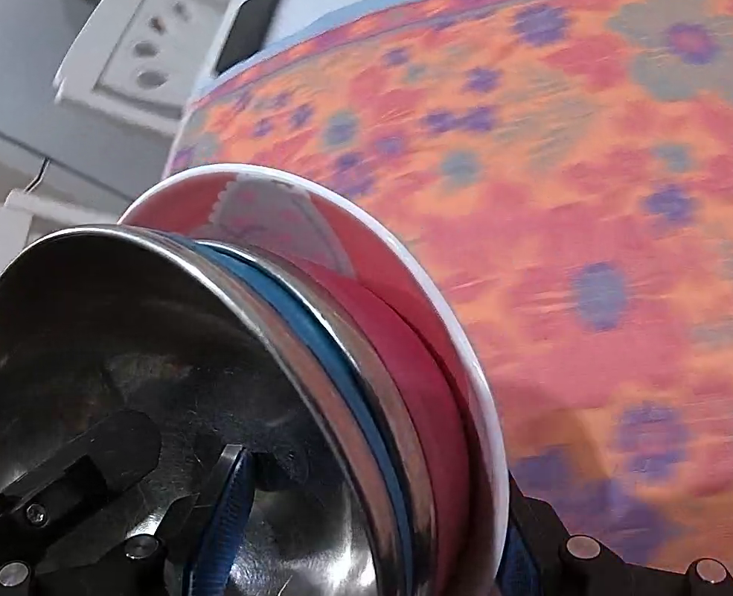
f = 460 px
camera-to-flowered cloth @ (647, 200) distance - 0.218 metres
camera proximity the point at (116, 162) vs the point at (145, 93) - The point at (145, 93)
depth to the point at (128, 183) - 1.056 metres
camera range to the point at (318, 381) - 0.067 metres
closer one (the point at (352, 18), the point at (289, 7)) - The point at (352, 18)
distance camera to the point at (448, 194) - 0.284 metres
